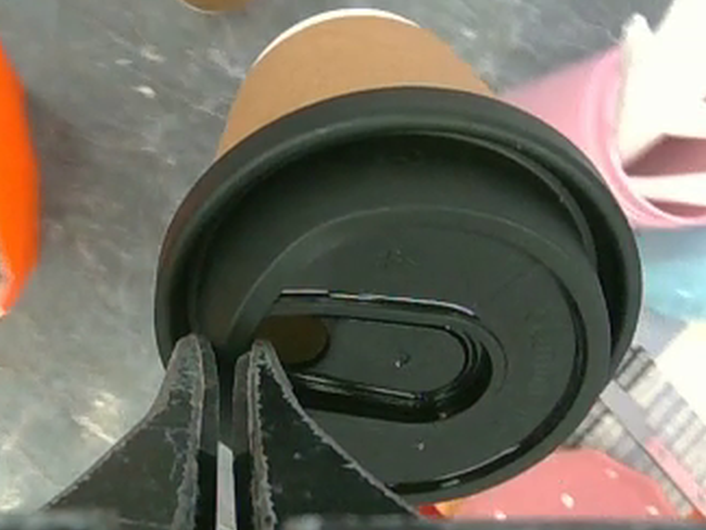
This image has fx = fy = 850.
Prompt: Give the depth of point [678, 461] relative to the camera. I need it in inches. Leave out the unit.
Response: 25.1

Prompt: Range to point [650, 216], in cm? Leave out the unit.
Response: 46.9

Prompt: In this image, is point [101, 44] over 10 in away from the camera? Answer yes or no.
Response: yes

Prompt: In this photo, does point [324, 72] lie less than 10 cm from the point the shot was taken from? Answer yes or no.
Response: no

